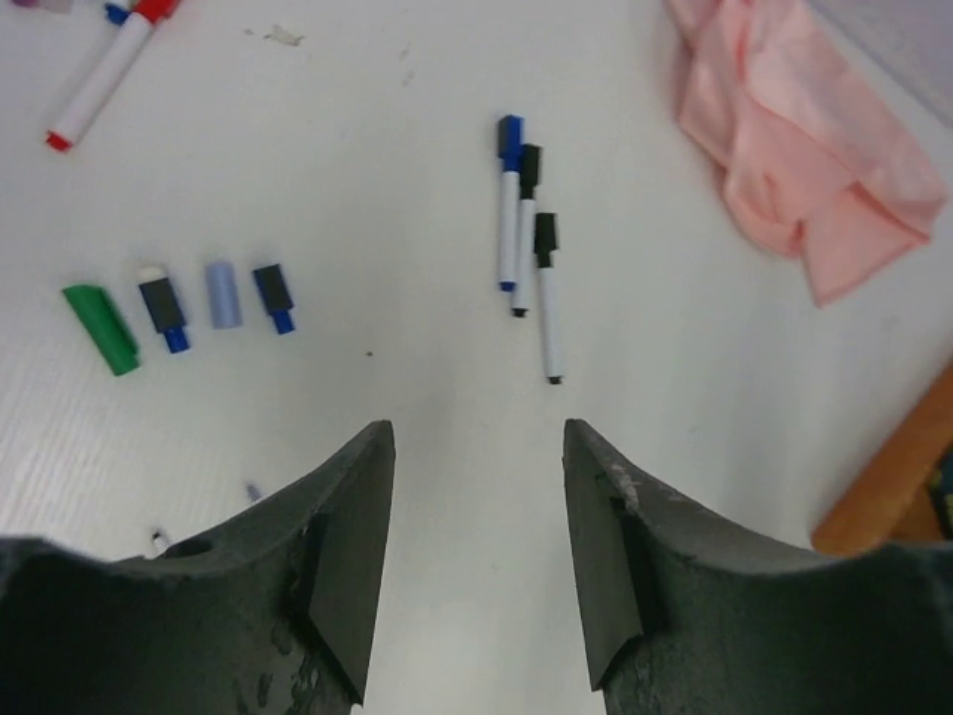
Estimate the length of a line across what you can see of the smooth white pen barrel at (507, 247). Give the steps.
True size ≈ 7.1 cm
Edges: (506, 291), (510, 172)
Size in the image = √((510 - 506)² + (291 - 172)²) = 119 px
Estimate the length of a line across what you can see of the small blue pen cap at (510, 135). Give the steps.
True size ≈ 3.2 cm
Edges: (510, 115), (510, 170)
Size in the image = 170 - 115 = 55 px
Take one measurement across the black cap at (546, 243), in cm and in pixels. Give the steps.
True size ≈ 3.2 cm
Edges: (546, 213), (546, 267)
Size in the image = 267 - 213 = 54 px
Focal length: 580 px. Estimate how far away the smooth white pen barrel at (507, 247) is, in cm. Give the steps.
Depth = focal length · true size / size in the image = 580 · 7.1 / 119 = 34.6 cm
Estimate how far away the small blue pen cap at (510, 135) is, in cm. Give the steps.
Depth = focal length · true size / size in the image = 580 · 3.2 / 55 = 33.7 cm
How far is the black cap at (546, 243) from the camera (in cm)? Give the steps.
Depth = focal length · true size / size in the image = 580 · 3.2 / 54 = 34.4 cm
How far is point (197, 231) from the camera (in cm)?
27.2
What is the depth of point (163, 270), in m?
0.265
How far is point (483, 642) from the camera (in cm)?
32.8
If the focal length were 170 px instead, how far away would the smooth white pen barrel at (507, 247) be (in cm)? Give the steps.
Depth = focal length · true size / size in the image = 170 · 7.1 / 119 = 10.1 cm
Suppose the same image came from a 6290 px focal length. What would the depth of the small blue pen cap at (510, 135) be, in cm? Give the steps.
Depth = focal length · true size / size in the image = 6290 · 3.2 / 55 = 366.0 cm
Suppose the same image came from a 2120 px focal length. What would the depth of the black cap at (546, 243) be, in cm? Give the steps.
Depth = focal length · true size / size in the image = 2120 · 3.2 / 54 = 125.6 cm
